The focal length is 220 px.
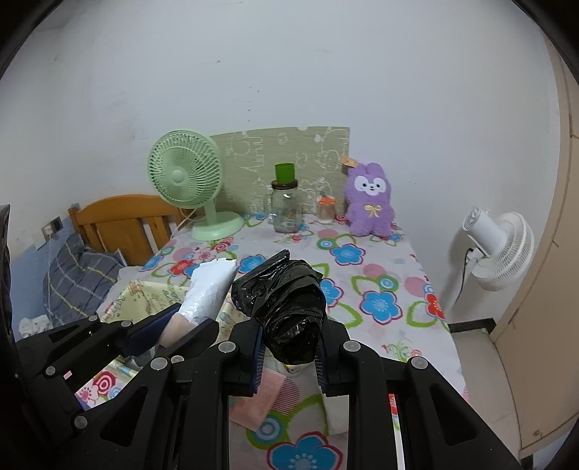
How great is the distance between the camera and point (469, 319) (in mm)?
922

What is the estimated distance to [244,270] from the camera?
19.36 inches

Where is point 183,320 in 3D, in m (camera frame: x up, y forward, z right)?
(-0.047, 0.126, -0.066)

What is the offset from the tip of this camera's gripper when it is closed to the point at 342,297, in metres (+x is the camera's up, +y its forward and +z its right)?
(-0.056, 0.270, 0.101)

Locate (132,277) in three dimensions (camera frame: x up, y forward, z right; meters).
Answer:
(-0.100, 0.623, -0.531)

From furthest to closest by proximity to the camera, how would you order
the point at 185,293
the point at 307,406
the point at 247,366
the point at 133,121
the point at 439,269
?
the point at 439,269, the point at 133,121, the point at 185,293, the point at 307,406, the point at 247,366

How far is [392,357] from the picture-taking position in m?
0.279

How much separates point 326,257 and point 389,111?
477mm

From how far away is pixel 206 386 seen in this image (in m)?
0.057

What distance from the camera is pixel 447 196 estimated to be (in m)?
0.616

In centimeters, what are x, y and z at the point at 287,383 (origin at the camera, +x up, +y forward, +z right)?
(-18.5, 26.5, 0.0)

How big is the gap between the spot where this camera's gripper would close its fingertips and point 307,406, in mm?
198

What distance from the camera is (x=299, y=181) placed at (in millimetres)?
688

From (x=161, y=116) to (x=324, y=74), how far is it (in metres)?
0.570

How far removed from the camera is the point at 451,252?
723mm

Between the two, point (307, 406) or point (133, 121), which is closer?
point (307, 406)

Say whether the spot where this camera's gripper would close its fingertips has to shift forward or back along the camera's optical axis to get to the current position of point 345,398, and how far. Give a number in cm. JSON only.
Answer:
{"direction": "forward", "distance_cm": 10.3}

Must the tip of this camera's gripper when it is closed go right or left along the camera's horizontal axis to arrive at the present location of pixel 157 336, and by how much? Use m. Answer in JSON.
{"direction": "left", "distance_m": 0.084}

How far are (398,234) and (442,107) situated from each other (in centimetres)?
45.1

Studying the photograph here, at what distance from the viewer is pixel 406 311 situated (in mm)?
350

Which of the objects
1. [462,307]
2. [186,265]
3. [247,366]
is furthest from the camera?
[462,307]

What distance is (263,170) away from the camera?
2.244ft

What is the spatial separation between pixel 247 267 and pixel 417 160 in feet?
1.969

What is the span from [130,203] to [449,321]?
1.683 metres

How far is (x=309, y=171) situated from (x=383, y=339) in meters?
0.531

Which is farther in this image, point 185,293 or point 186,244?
point 186,244

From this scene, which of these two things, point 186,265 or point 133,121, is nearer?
point 186,265
